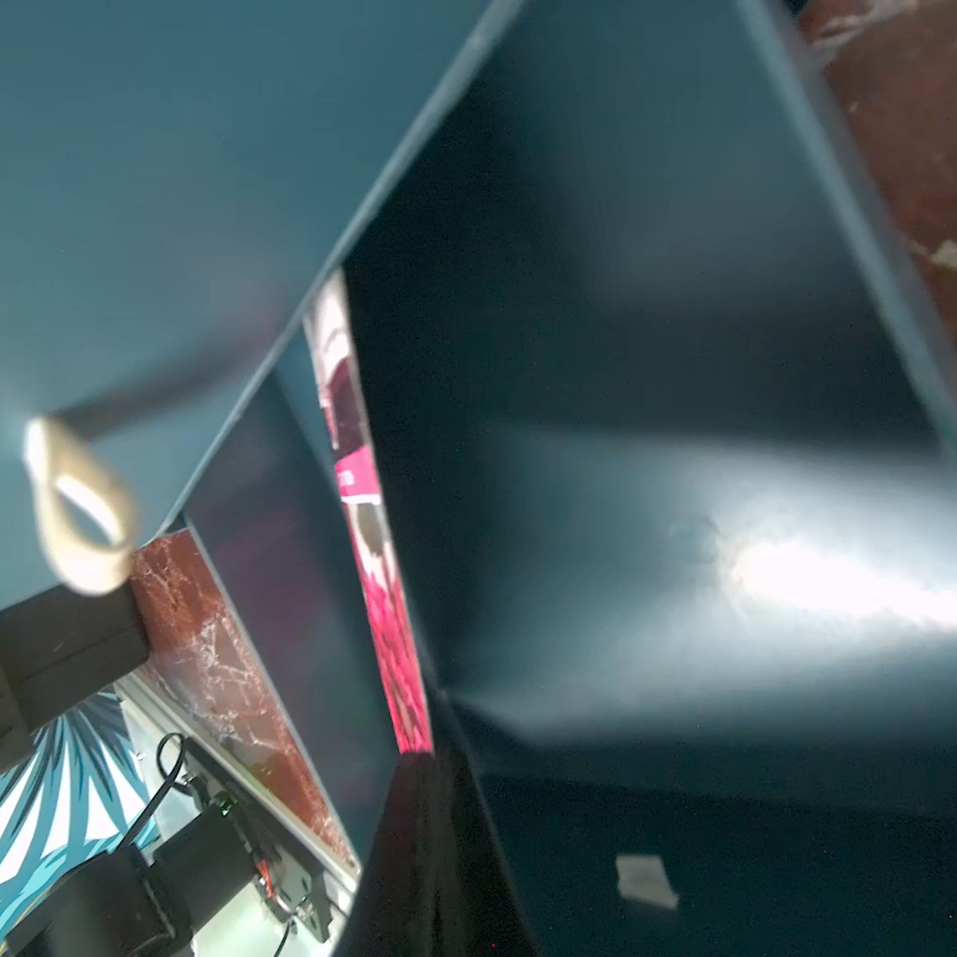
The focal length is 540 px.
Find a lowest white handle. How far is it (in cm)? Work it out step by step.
Pixel: (65, 473)
Edges: (69, 429), (101, 594)
Size in the image = sqrt((101 - 69)**2 + (594 - 429)**2) = 168 px
Actual size ~ 2.3 cm
Depth = focal length * actual size / size in the image = 540 * 2.3 / 168 = 7.4 cm
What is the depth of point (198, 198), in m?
0.06
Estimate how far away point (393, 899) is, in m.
0.06
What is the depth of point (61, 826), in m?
0.63
